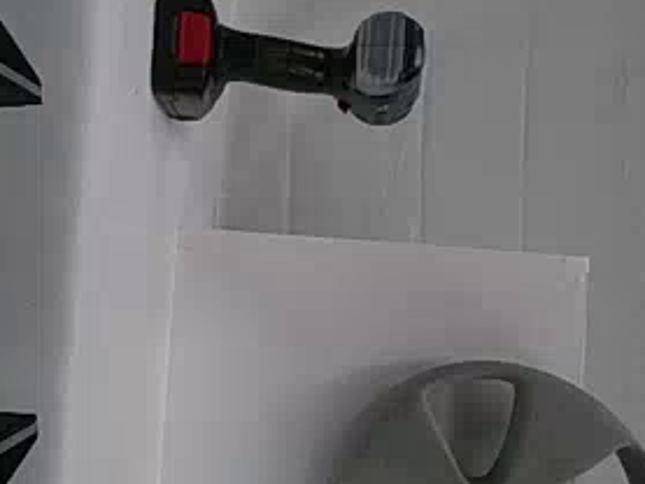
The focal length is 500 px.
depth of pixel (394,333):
49.0 cm
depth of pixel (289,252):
47.9 cm
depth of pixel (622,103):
122.2 cm
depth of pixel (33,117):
17.7 cm
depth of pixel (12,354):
17.2 cm
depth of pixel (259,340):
46.9 cm
